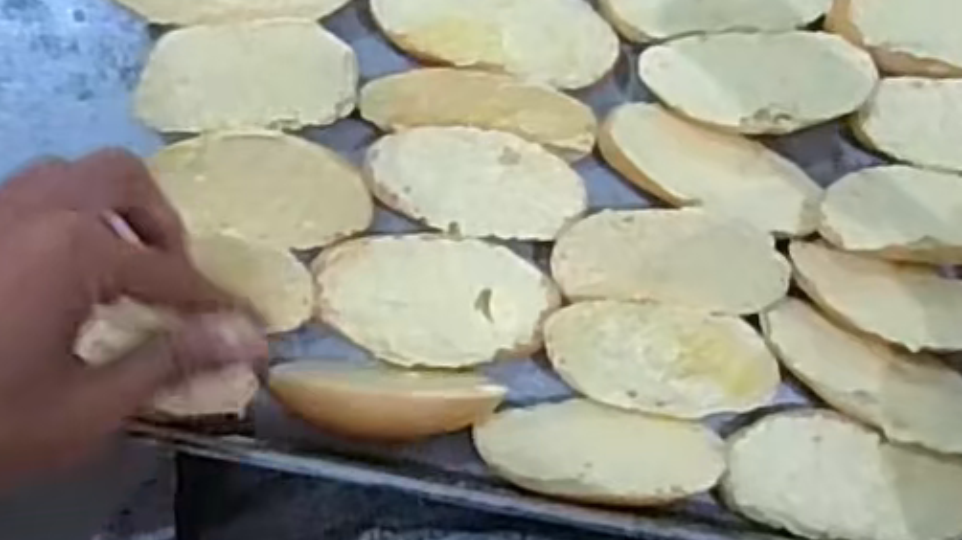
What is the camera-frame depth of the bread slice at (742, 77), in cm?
44.8
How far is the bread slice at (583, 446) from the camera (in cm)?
42.4
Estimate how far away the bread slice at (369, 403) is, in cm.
42.2
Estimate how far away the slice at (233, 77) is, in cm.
44.5
